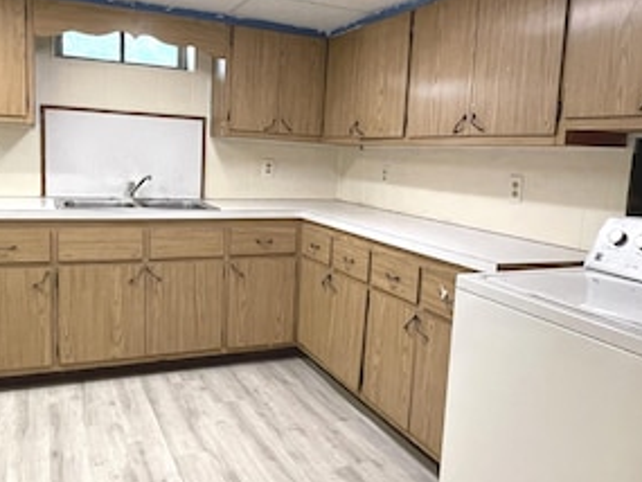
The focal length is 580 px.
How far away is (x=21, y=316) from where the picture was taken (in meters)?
2.91

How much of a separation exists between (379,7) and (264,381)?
2.17 m

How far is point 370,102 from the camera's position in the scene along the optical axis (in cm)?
340

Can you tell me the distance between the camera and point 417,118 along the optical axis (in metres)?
2.99

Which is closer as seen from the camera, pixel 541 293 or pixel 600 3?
pixel 541 293

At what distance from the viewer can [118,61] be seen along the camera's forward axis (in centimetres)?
355

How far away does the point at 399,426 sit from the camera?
2.57m

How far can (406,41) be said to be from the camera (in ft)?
10.1

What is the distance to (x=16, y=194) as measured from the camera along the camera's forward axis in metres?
3.39

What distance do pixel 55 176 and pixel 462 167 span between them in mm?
2376

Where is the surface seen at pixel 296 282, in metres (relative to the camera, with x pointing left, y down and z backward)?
(0.15, 0.26, -3.56)

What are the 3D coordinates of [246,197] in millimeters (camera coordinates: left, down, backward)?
(518, -302, -4025)

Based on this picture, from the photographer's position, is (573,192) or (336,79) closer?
(573,192)

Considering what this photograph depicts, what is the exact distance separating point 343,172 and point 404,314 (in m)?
1.93

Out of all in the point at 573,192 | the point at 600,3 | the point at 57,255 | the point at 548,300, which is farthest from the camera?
the point at 57,255

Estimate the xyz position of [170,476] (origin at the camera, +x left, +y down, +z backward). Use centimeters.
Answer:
(59, 92, -226)

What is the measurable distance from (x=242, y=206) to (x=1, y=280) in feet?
4.83

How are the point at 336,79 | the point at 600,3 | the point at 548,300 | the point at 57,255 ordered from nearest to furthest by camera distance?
the point at 548,300
the point at 600,3
the point at 57,255
the point at 336,79

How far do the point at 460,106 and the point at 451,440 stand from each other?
1.51 meters

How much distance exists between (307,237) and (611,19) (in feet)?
6.43

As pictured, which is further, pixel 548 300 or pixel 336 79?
pixel 336 79

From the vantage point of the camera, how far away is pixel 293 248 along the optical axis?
3.52 metres

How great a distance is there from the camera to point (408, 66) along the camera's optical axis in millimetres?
3063
